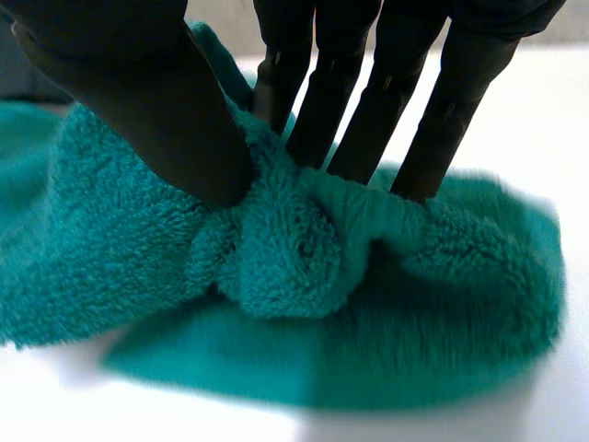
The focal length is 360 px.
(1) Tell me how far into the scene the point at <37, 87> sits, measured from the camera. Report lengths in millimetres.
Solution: About 413 mm
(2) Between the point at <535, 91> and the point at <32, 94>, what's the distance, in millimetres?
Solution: About 547 mm
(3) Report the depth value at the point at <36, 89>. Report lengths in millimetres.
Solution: About 413 mm
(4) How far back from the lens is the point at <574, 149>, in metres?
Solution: About 0.250 m
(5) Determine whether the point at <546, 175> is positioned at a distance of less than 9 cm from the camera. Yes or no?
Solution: No
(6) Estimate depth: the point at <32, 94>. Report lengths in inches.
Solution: About 16.3 in
